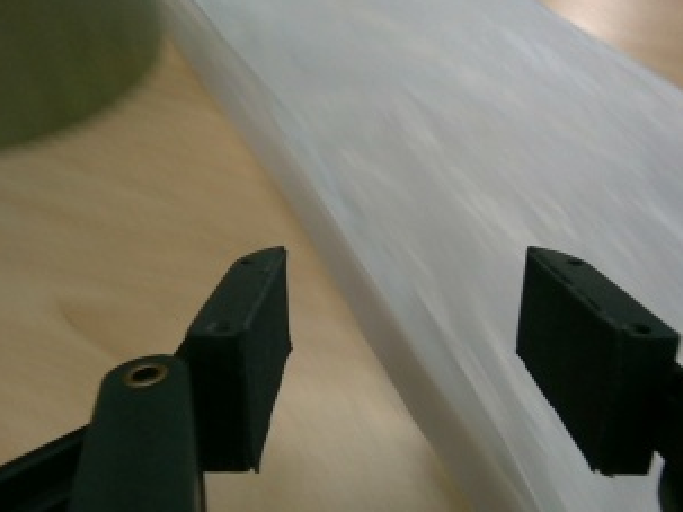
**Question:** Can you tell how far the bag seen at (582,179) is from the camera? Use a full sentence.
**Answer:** The bag seen at (582,179) appears at a camera distance of 20.4 cm.

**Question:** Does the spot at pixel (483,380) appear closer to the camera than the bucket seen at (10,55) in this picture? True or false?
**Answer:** True

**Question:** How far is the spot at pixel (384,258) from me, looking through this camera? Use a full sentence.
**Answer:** The distance between the lens and the spot at pixel (384,258) is 17.4 cm.

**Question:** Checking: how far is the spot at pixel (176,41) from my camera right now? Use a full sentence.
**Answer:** Looking through the camera, the spot at pixel (176,41) is about 25.1 cm away.

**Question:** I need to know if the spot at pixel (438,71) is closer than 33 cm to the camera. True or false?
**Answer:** True

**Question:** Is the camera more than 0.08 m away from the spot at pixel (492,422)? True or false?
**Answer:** True

